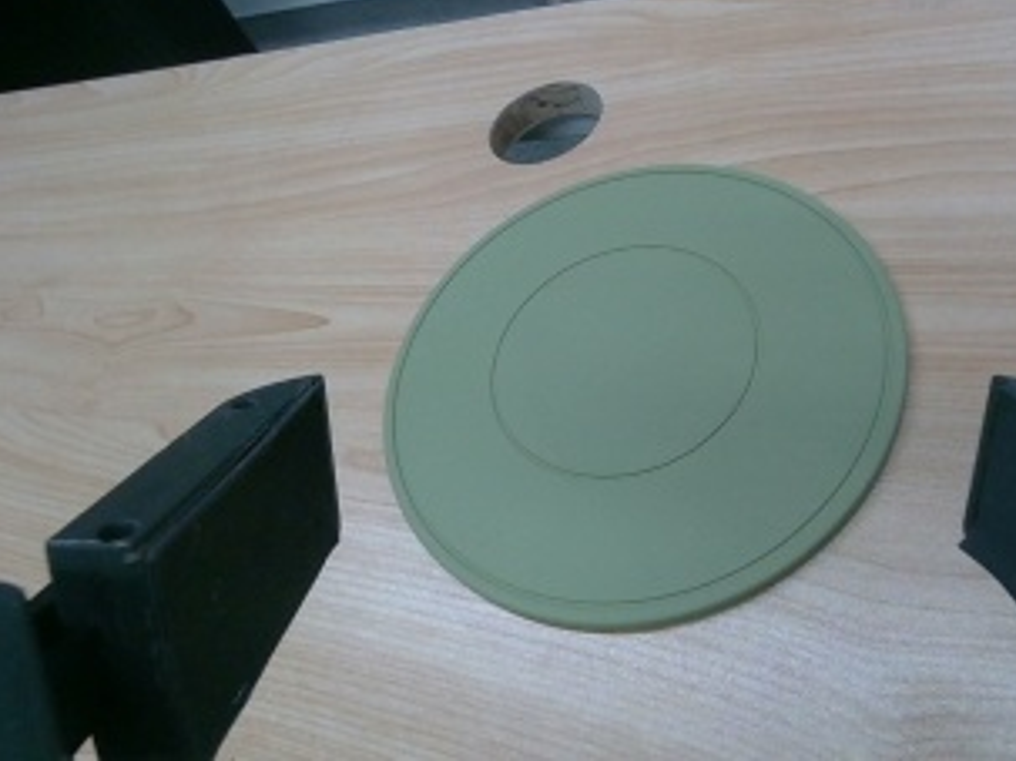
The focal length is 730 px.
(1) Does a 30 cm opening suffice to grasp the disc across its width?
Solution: yes
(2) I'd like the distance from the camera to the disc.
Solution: approx. 21.1 cm
